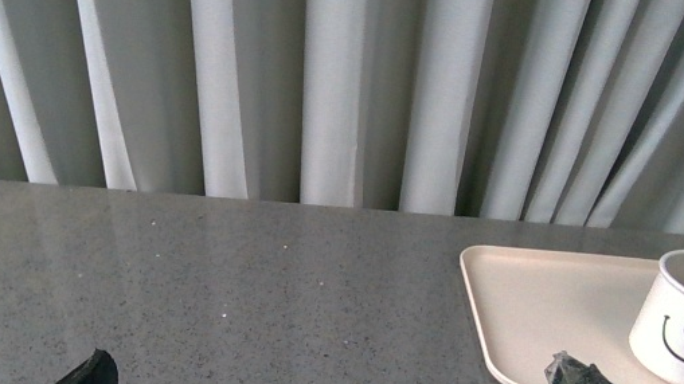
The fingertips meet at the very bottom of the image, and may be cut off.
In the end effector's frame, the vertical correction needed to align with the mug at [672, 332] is 18.9 cm down.
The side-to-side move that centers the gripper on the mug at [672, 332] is 30.0 cm right.
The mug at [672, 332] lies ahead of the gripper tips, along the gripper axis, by 25.6 cm.
